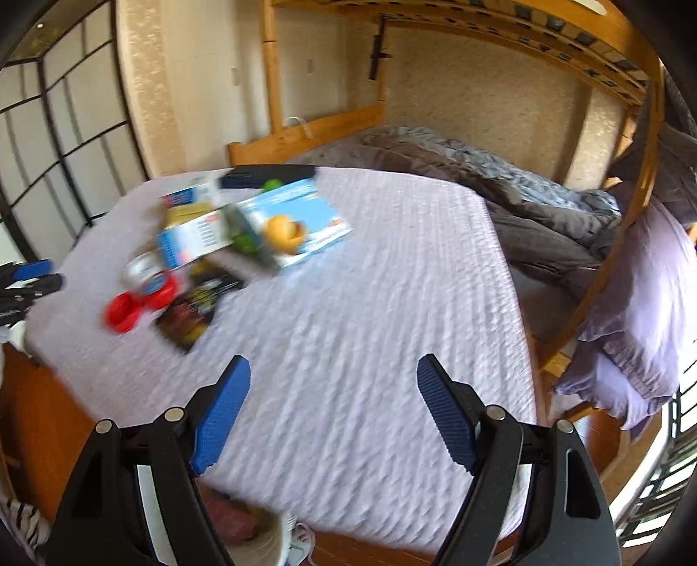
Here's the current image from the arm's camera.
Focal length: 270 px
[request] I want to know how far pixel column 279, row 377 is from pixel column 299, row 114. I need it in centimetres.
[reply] 219.4 cm
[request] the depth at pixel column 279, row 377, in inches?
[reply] 7.4 in
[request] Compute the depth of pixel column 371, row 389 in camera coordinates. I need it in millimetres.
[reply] 182 mm
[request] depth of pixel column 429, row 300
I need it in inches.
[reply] 9.2 in
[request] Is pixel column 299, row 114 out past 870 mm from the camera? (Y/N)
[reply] Y
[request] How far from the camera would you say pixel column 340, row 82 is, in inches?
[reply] 75.9 in
